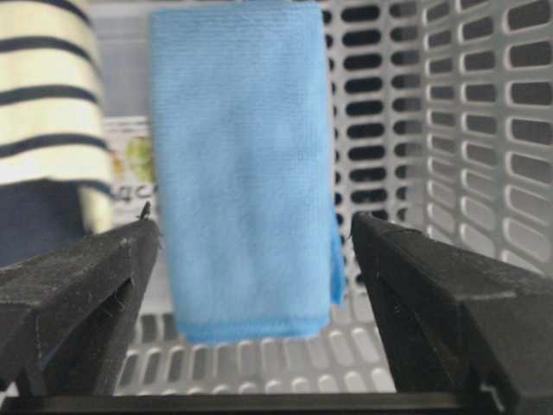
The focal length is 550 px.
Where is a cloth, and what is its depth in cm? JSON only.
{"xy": [241, 164], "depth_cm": 22.9}
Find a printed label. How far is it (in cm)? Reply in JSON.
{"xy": [134, 164], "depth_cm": 24.8}
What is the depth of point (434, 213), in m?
0.304
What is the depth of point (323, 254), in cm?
23.3
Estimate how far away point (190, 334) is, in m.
0.240
